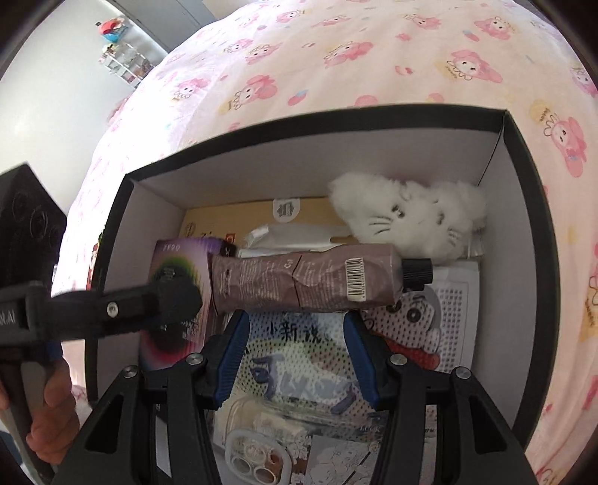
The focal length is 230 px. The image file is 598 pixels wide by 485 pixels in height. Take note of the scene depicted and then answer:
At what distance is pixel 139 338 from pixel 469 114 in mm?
318

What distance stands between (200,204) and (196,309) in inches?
6.47

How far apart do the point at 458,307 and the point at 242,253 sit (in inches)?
6.06

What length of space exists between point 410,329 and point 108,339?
0.257 metres

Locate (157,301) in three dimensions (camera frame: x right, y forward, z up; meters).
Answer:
(-0.055, 0.078, -0.018)

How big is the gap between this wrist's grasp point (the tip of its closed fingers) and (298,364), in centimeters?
3.4

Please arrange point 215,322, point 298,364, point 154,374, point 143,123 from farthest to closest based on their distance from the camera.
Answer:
1. point 143,123
2. point 215,322
3. point 298,364
4. point 154,374

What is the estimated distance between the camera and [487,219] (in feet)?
0.348

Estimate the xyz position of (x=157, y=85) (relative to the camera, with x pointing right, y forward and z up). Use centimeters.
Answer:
(-38.5, 42.1, 47.0)

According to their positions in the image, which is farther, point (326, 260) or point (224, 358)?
point (326, 260)

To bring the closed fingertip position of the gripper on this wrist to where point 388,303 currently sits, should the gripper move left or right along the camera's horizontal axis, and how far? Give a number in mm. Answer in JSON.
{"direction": "right", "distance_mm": 44}

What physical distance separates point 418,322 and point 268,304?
87mm

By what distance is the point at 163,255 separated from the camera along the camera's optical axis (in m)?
0.208

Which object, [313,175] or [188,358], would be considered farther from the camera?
[313,175]

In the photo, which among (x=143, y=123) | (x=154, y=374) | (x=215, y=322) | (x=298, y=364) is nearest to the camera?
(x=154, y=374)

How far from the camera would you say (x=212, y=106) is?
0.310 m

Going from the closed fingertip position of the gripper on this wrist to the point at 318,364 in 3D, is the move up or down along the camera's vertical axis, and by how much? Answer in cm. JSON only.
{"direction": "down", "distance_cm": 3.1}

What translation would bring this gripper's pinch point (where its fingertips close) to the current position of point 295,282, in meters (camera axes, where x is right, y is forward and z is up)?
(-0.001, -0.007, 0.022)

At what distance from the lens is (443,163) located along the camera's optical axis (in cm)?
10.6

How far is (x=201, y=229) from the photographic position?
222 mm

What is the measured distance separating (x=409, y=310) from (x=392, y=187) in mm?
71

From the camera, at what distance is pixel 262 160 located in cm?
13.9

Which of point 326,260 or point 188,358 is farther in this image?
point 326,260

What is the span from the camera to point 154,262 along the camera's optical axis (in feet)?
0.696

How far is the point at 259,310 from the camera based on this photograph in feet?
0.454

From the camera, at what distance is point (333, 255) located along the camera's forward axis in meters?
0.117

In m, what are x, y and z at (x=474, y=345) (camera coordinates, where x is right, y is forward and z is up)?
(0.105, 0.097, -0.053)
